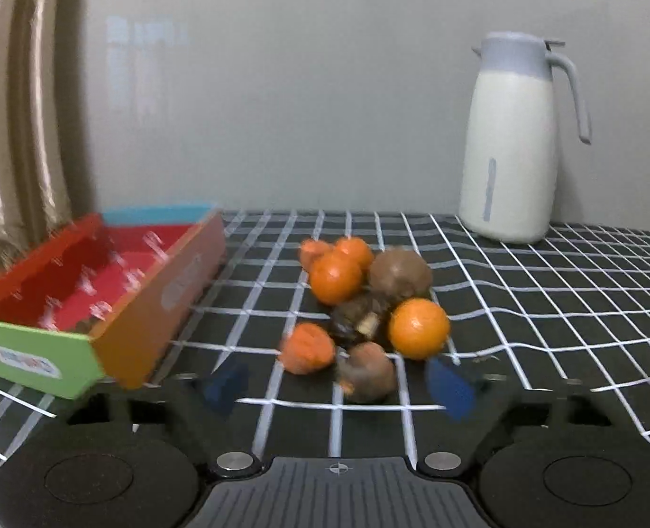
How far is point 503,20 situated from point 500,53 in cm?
15.0

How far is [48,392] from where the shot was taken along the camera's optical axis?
6.91 inches

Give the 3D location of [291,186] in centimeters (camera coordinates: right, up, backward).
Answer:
(-5.4, 12.2, -55.2)

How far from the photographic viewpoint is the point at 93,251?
35.5 cm

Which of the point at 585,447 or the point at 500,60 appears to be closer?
the point at 585,447

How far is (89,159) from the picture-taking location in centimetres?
57.1

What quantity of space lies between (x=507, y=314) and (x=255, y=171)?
17.05 inches

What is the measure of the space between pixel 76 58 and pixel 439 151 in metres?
0.715

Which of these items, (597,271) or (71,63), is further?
(71,63)

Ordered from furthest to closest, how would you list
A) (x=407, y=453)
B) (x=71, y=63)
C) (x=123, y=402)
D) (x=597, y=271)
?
1. (x=71, y=63)
2. (x=597, y=271)
3. (x=407, y=453)
4. (x=123, y=402)

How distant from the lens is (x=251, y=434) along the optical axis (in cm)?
17.3

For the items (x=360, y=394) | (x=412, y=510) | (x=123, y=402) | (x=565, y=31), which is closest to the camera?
(x=412, y=510)

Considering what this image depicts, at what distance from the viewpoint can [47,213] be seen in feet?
1.754

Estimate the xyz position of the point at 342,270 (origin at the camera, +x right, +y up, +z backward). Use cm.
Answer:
(1.3, -0.5, -27.3)

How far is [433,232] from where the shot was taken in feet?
1.426

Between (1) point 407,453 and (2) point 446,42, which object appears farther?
(2) point 446,42

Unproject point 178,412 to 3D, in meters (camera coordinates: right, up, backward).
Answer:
(-0.036, -0.036, -0.076)

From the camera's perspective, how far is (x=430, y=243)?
406 mm

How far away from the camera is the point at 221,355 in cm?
23.4

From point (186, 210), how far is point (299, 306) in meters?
0.181

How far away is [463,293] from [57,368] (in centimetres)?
31.9

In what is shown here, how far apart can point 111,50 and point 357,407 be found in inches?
27.44

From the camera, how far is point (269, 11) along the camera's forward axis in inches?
17.26
